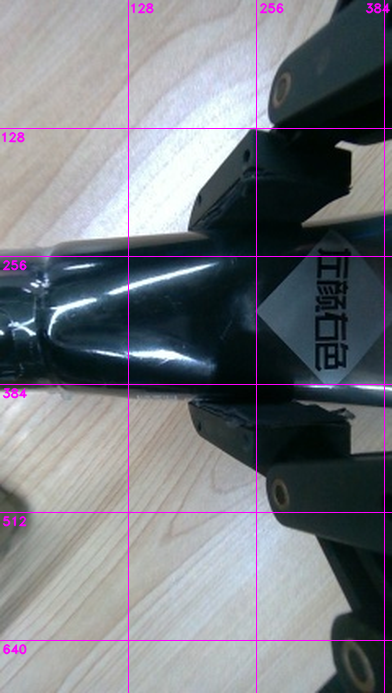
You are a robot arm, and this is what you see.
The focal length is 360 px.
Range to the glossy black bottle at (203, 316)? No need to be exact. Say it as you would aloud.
Eight centimetres.
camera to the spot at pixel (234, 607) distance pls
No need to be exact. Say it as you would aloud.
Sixteen centimetres.
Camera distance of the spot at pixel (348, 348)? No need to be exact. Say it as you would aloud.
Eight centimetres.
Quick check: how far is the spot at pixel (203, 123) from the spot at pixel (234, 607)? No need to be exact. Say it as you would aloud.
Twenty centimetres.
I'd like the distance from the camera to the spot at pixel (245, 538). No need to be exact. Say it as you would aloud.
Fifteen centimetres.
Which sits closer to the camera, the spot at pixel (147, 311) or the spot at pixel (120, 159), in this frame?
The spot at pixel (147, 311).
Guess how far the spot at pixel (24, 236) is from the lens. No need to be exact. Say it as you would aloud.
Fourteen centimetres.
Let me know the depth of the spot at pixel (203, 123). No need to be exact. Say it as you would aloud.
Fourteen centimetres.
